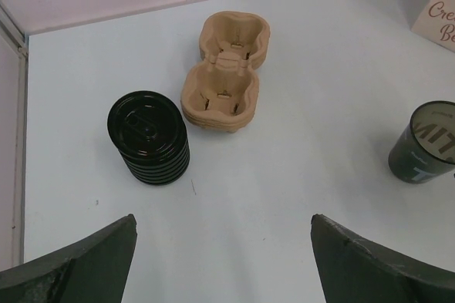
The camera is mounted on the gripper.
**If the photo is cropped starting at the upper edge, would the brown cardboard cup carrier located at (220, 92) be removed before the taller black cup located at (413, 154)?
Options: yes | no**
yes

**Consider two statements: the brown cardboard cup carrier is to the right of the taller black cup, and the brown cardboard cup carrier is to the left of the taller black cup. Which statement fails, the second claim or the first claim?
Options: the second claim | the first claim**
the first claim

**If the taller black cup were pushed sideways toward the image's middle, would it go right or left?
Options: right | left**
left

